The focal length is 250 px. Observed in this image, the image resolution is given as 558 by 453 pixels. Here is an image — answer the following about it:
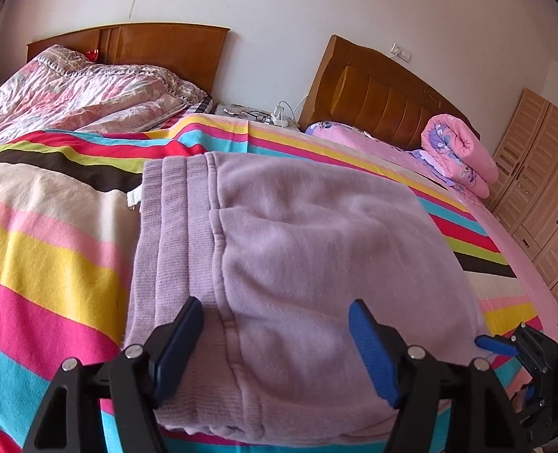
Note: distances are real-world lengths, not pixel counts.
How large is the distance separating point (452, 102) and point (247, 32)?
177.6 centimetres

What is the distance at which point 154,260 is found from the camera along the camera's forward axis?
12.2cm

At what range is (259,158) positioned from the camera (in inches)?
8.02

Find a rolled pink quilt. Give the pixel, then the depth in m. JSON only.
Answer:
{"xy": [456, 150], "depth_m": 1.253}

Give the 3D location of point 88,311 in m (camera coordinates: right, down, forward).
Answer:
(-0.112, 0.048, 0.105)

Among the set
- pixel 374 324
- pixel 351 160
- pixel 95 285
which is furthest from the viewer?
pixel 351 160

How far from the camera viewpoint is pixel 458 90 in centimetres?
148.4

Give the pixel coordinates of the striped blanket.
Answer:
(39, 267)

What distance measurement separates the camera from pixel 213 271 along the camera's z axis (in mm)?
120

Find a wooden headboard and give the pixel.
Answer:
(150, 47)

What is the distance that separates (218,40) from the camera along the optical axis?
111.0cm

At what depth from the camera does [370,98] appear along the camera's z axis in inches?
54.57

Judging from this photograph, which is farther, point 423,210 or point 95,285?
point 423,210

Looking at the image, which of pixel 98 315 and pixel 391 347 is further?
pixel 98 315

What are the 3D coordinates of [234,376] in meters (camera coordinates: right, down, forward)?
(-0.019, 0.062, 0.087)

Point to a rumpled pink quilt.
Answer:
(70,95)

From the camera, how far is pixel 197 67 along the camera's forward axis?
1203 millimetres

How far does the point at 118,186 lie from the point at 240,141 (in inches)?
9.17

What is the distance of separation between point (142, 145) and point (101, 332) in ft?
1.00

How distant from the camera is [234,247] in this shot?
0.430ft

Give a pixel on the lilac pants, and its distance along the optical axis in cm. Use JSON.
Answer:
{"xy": [298, 267], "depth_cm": 13.5}

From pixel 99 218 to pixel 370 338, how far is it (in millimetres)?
211
